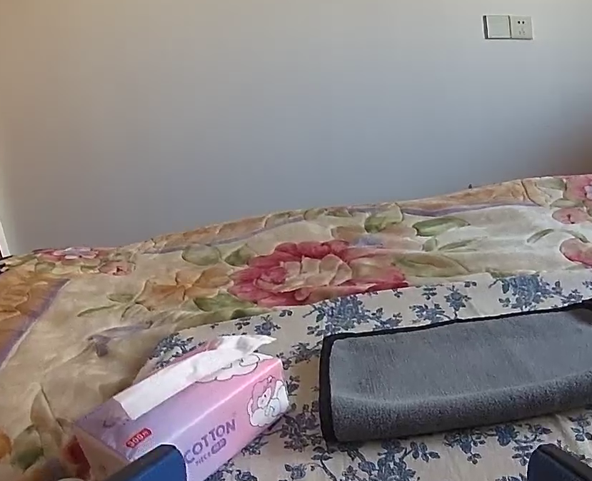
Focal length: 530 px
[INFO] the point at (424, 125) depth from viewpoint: 1.75 m.
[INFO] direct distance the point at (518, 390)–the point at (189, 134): 1.58 m.
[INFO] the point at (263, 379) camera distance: 0.41 m.
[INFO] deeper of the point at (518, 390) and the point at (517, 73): The point at (517, 73).
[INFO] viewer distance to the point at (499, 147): 1.76 m.
